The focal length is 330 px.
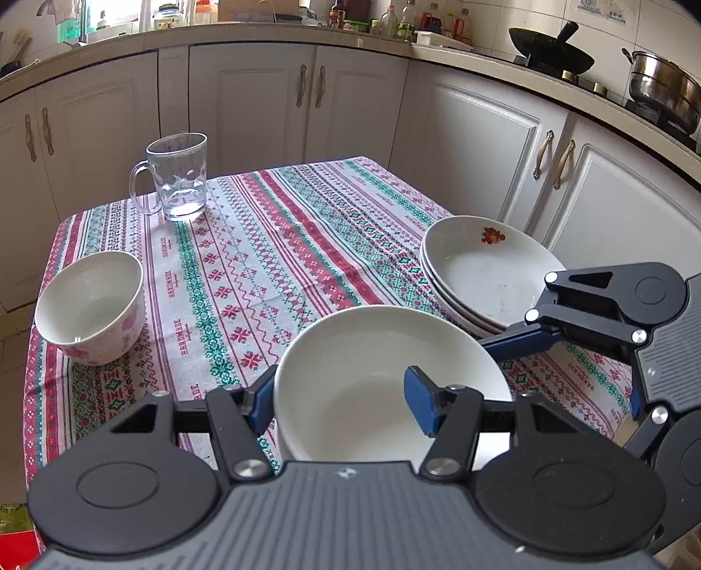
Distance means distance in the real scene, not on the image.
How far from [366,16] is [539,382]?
1.52 metres

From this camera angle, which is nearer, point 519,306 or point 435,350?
point 435,350

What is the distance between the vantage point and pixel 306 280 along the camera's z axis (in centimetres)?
31.4

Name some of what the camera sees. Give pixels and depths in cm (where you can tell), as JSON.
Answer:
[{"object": "clear glass mug", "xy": [178, 176]}, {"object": "pink-flower bowl", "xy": [90, 307], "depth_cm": 23.0}, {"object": "table", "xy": [272, 246], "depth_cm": 35.0}]

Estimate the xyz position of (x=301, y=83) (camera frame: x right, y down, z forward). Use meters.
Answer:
(-0.142, -0.653, 0.844)

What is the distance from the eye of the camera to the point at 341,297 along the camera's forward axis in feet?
1.00

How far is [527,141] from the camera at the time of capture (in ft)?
2.31

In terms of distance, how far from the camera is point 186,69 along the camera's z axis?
0.64 metres

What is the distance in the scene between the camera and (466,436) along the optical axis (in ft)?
0.23

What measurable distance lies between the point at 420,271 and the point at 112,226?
1.320 feet

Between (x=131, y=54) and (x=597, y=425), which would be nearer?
(x=597, y=425)

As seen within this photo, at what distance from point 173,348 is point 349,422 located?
0.17 m

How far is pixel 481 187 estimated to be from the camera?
0.90 m

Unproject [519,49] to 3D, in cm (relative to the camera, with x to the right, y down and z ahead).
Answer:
(57.7, -82.6, 74.3)

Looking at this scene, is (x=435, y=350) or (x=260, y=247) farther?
(x=260, y=247)

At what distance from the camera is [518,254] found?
14.01 inches

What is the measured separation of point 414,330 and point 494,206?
0.85 meters

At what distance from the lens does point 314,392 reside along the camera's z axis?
15.0 centimetres
